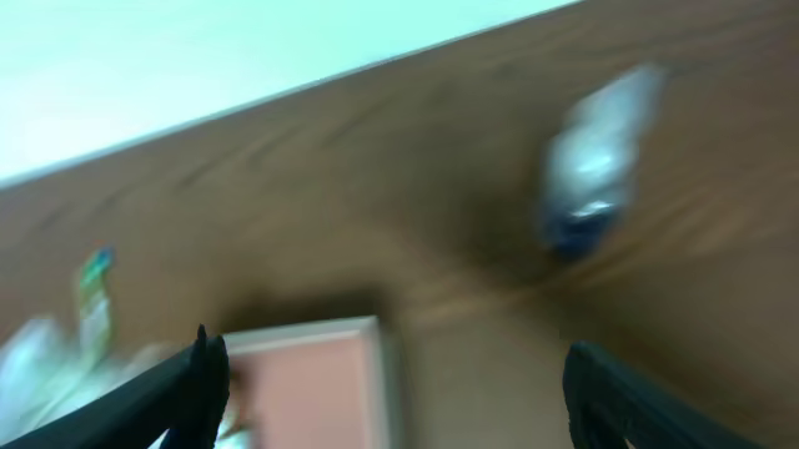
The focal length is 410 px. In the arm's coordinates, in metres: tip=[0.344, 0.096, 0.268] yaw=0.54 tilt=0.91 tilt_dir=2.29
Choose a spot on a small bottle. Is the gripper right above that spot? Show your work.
Small bottle: at (594, 149)
Where the gripper would land: (470, 409)
Gap right in the picture ≈ 0.105 m
Gap up in the picture ≈ 0.159 m
Picture right, in the arm's axes = (cos(yaw), sin(yaw)) = (cos(0.54), sin(0.54)) = (0.858, 0.514)
Picture up, in the arm's axes = (-sin(yaw), cos(yaw)) = (-0.514, 0.858)
Move = gap right × picture right + gap up × picture up = 0.105 × (0.858, 0.514) + 0.159 × (-0.514, 0.858) = (0.008, 0.190) m
Target = tip + move = (0.344, 0.096) + (0.008, 0.190) = (0.352, 0.286) m
Distance to move = √(0.008² + 0.190²) = 0.190 m
Lined up (within 0.02 m)? 0.190 ≥ 0.02, so no
